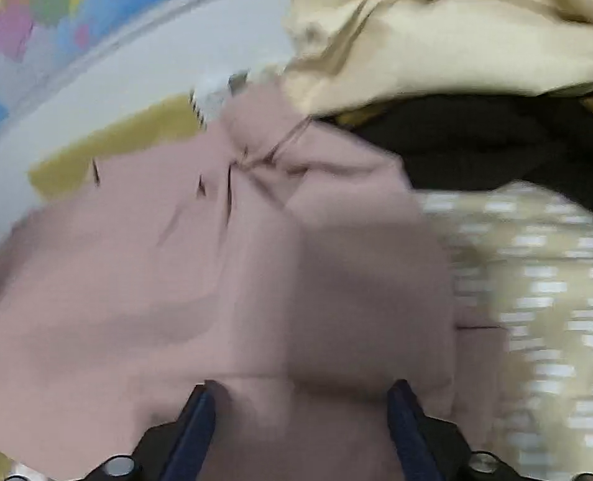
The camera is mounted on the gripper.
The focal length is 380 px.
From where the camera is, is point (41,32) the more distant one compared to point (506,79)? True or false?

True.

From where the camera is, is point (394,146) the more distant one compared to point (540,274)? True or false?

True.

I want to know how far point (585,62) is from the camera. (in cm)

About 13.1 centimetres.

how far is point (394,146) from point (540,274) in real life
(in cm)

About 9.6 centimetres.

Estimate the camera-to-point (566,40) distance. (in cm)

About 13.4 centimetres.

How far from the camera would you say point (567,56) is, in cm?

About 13.5 centimetres.

